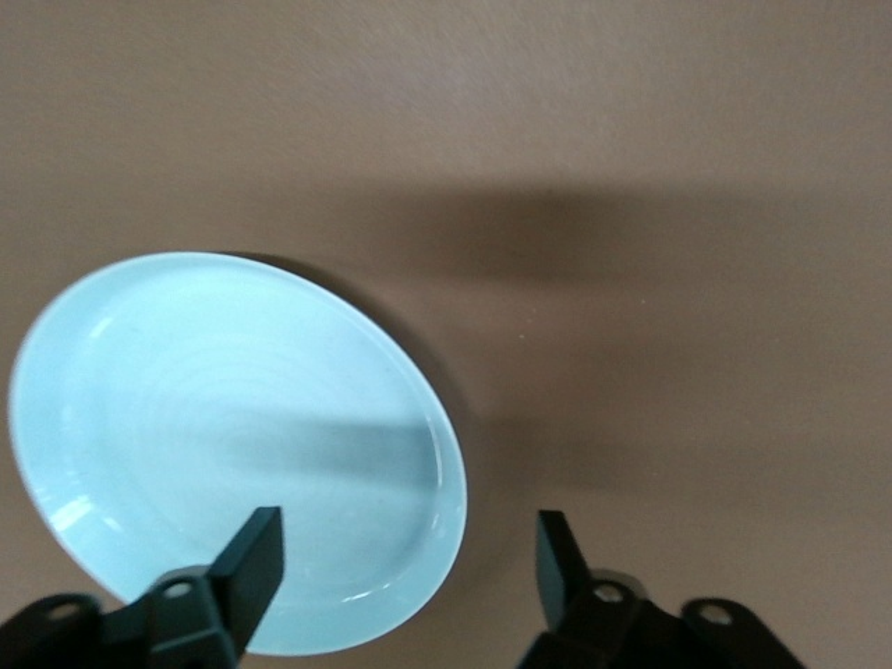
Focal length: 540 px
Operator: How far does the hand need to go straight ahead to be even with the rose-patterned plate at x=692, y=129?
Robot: This photo doesn't show any rose-patterned plate.
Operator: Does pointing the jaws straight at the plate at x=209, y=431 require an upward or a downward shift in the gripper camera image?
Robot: up
